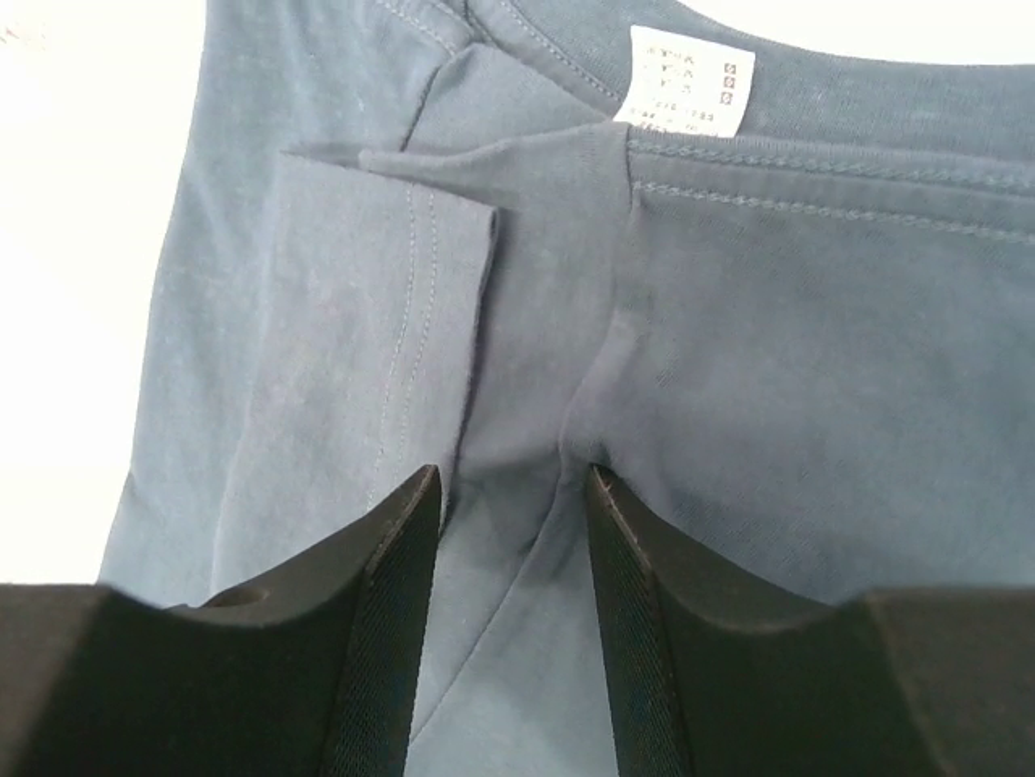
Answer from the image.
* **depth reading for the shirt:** 132 millimeters
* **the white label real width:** 25 millimeters
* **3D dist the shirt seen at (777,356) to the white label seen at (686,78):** 60 millimeters
